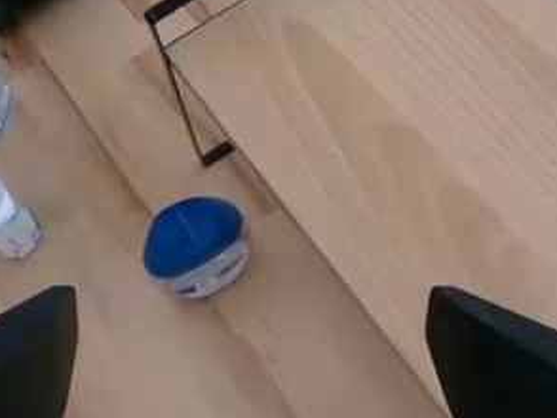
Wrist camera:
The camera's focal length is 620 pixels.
Could you estimate how far point <487, 382> is from the camera? A rough figure will do. -> around 4 in
Find the real distance, not the image one, between the blue bottle near <196, 244> and point <251, 377>. A rough figure will do. -> around 4 in
Which one is closer to the lens, point <84, 63> or the blue bottle near <196, 244>, in this image? -> the blue bottle near <196, 244>
Which one's nearer, point <35, 149> or point <354, 388>? -> point <354, 388>
How much further away from here is point <25, 120> than point <251, 377>? A rough figure will do. -> around 4 in
need distance point <354, 388> to point <35, 149>
A rough figure will do. -> around 13 in
distance from camera to point <145, 417>? A rough figure will do. -> around 17 in
In three-dimensional space, how far apart are point <84, 63> and point <487, 382>? A rough figure will do. -> around 21 in
